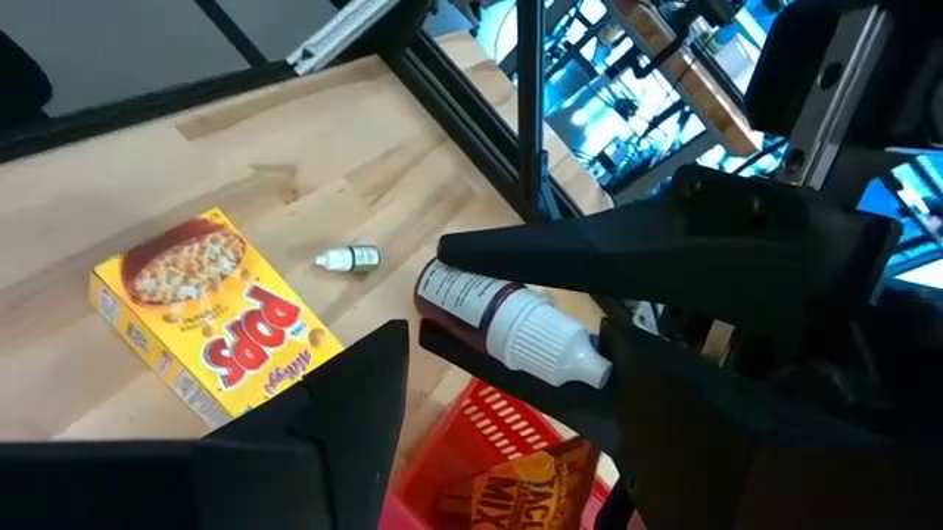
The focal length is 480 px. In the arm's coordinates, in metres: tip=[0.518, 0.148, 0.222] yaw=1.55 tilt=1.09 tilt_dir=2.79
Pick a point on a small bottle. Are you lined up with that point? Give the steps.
Small bottle: at (503, 318)
Spot straight below the gripper: (515, 342)
Error right in the image ~ -0.007 m
Error up in the image ~ 0.003 m
Image right, in the arm's axes = (cos(yaw), sin(yaw)) = (cos(1.55), sin(1.55)) = (0.021, 1.000)
Image up, in the arm's axes = (-sin(yaw), cos(yaw)) = (-1.000, 0.021)
Move = error right * image right + error up * image up = -0.007 * (0.021, 1.000) + 0.003 * (-1.000, 0.021) = (-0.003, -0.007) m
Target = tip + move = (0.518, 0.148) + (-0.003, -0.007) = (0.515, 0.141) m
Distance to move = sqrt((-0.003)**2 + (-0.007)**2) = 0.008 m
Lined up (within 0.02 m)? 0.008 < 0.02, so yes
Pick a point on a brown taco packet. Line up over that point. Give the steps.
Brown taco packet: at (528, 495)
Spot straight below the gripper: (515, 342)
Error right in the image ~ 0.133 m
Error up in the image ~ 0.007 m (measured parallel to the ground, though from here the point appears below the landing spot)
Image right, in the arm's axes = (cos(yaw), sin(yaw)) = (cos(1.55), sin(1.55)) = (0.021, 1.000)
Image up, in the arm's axes = (-sin(yaw), cos(yaw)) = (-1.000, 0.021)
Move = error right * image right + error up * image up = 0.133 * (0.021, 1.000) + 0.007 * (-1.000, 0.021) = (-0.004, 0.133) m
Target = tip + move = (0.518, 0.148) + (-0.004, 0.133) = (0.514, 0.281) m
Distance to move = sqrt((-0.004)**2 + 0.133**2) = 0.133 m
Already lined up (within 0.02 m)? 0.133 >= 0.02, so no
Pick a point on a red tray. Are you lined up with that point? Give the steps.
Red tray: at (489, 432)
Spot straight below the gripper: (515, 342)
Error right in the image ~ 0.142 m (measured parallel to the ground, though from here the point appears left of the landing spot)
Error up in the image ~ 0.059 m (measured parallel to the ground, though from here the point appears below the landing spot)
Image right, in the arm's axes = (cos(yaw), sin(yaw)) = (cos(1.55), sin(1.55)) = (0.021, 1.000)
Image up, in the arm's axes = (-sin(yaw), cos(yaw)) = (-1.000, 0.021)
Move = error right * image right + error up * image up = 0.142 * (0.021, 1.000) + 0.059 * (-1.000, 0.021) = (-0.056, 0.143) m
Target = tip + move = (0.518, 0.148) + (-0.056, 0.143) = (0.462, 0.291) m
Distance to move = sqrt((-0.056)**2 + 0.143**2) = 0.154 m
Lined up (within 0.02 m)? 0.154 >= 0.02, so no
